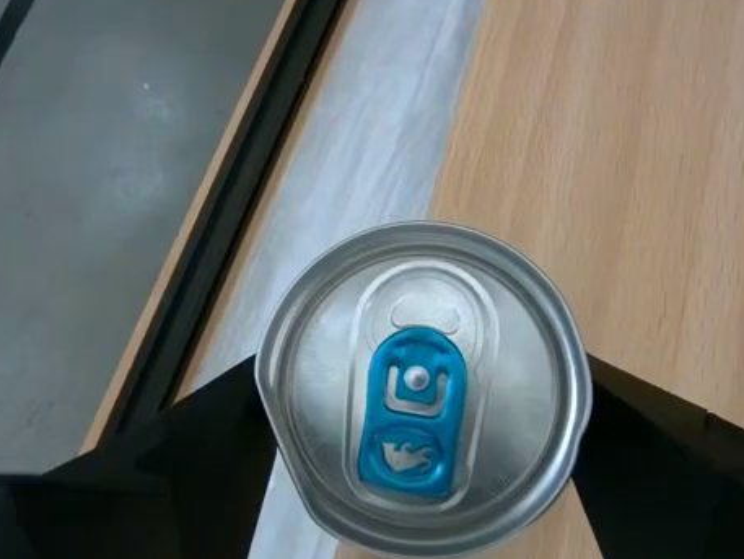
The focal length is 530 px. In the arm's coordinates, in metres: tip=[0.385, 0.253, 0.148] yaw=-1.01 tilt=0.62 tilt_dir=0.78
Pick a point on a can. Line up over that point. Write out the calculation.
Can: pixel (422, 370)
Where the gripper would land: (408, 369)
Offset right in the picture ≈ 0.004 m
Offset up in the picture ≈ -0.003 m
Picture right, in the arm's axes = (cos(yaw), sin(yaw)) = (cos(-1.01), sin(-1.01)) = (0.532, -0.847)
Picture up, in the arm's axes = (-sin(yaw), cos(yaw)) = (0.847, 0.532)
Move = offset right * picture right + offset up * picture up = 0.004 * (0.532, -0.847) + (-0.003) * (0.847, 0.532) = (0.000, -0.005) m
Target = tip + move = (0.385, 0.253) + (0.000, -0.005) = (0.385, 0.248) m
Length of the move = sqrt(0.000^2 + (-0.005)^2) = 0.005 m
Lined up to begin with (within 0.02 m)? 0.005 < 0.02, so yes
